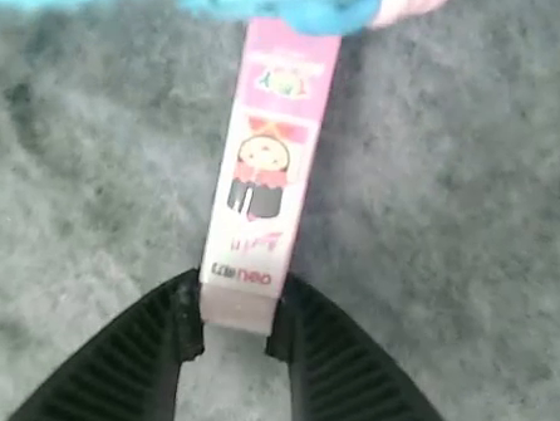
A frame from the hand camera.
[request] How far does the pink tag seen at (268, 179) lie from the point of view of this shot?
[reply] about 105 millimeters
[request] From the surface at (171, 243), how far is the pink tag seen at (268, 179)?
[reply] about 30 millimeters
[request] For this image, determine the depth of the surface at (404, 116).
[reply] about 120 millimeters
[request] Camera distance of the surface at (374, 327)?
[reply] about 130 millimeters
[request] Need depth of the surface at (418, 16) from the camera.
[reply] about 116 millimeters
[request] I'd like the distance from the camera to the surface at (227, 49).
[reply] about 113 millimeters
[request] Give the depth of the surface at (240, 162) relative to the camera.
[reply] about 104 millimeters
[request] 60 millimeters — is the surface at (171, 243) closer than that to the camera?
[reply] nope
